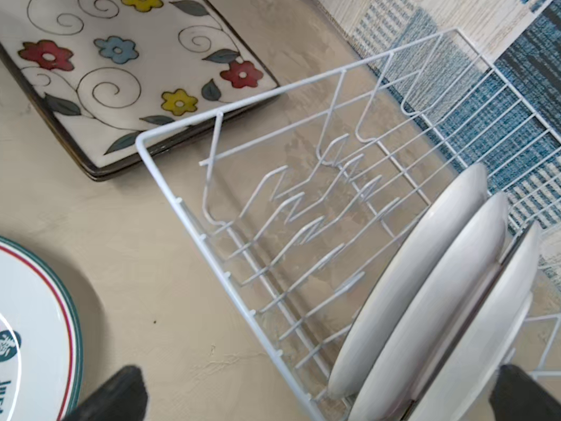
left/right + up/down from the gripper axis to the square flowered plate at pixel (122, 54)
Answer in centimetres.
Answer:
left: 20.1, up: 3.9
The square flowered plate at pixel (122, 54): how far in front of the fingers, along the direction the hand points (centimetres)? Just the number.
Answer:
31.0
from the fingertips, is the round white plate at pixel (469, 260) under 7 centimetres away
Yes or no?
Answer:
no
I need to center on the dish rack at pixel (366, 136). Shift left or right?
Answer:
right
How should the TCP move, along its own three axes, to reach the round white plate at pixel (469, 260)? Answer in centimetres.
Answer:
right: 8.5, down: 4.0, forward: 10.7
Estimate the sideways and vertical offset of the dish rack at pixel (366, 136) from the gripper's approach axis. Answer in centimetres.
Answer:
right: 6.0, down: 7.4
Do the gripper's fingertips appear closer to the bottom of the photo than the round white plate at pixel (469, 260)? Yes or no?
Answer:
yes
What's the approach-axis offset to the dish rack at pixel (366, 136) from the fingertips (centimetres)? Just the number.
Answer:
41.1
